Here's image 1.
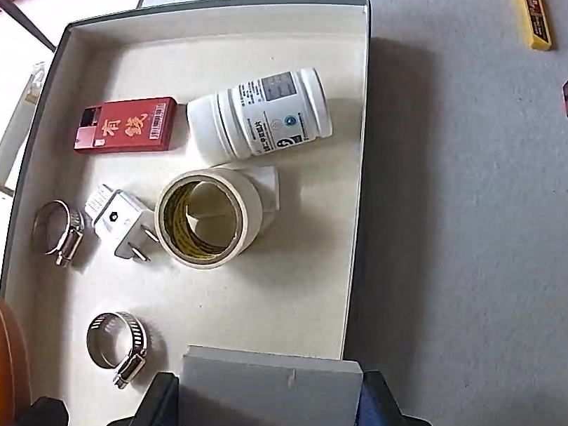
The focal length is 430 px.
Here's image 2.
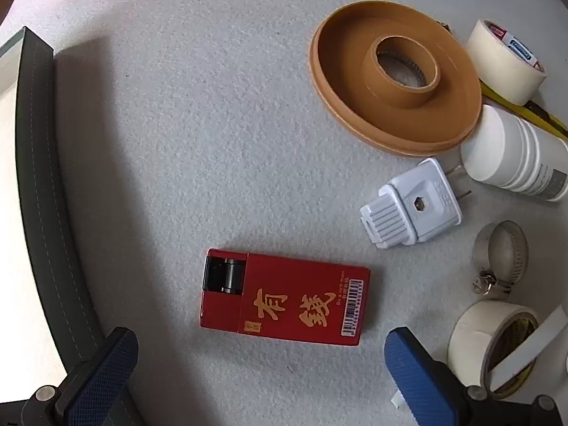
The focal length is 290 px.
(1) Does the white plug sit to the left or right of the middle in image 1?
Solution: Left.
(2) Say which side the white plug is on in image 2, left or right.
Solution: Right.
